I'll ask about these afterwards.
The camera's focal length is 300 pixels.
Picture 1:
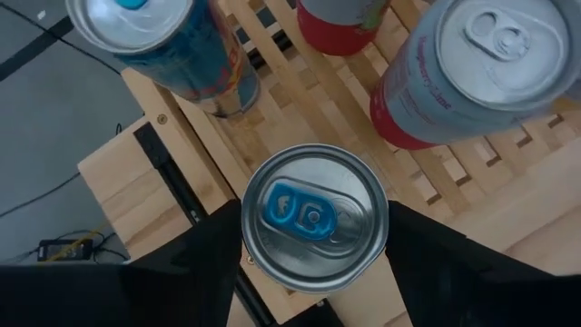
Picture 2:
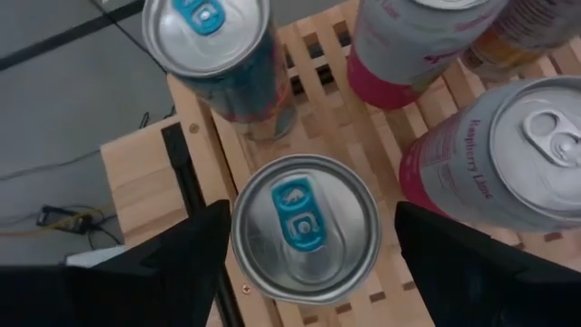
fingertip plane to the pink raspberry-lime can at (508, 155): 0.4 inches
